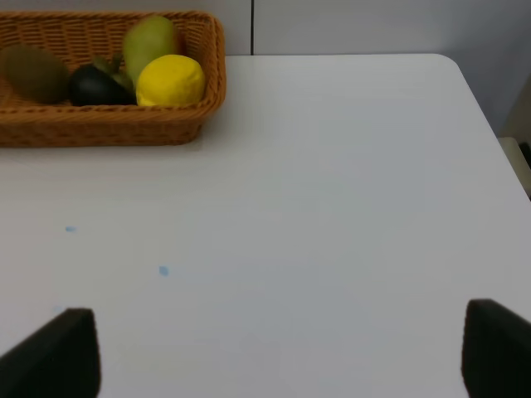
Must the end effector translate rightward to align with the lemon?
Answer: no
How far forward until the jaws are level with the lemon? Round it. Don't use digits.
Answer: sixteen inches
